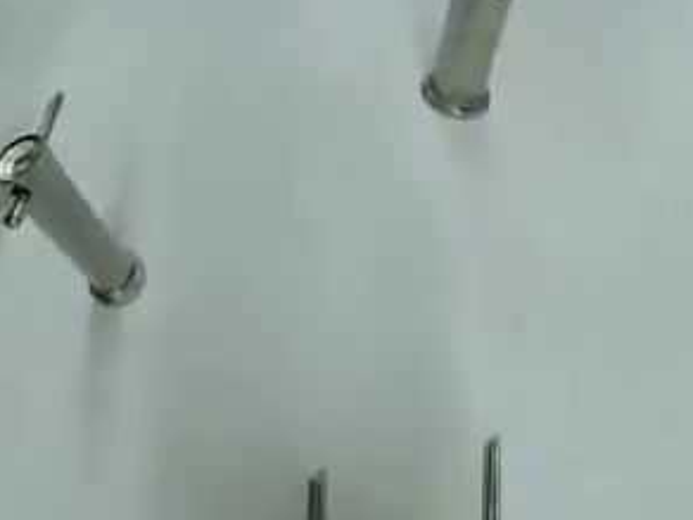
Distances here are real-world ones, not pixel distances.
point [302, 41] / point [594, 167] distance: 13cm.
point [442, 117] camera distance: 18cm.
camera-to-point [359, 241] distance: 15cm.
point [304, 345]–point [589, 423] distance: 9cm.
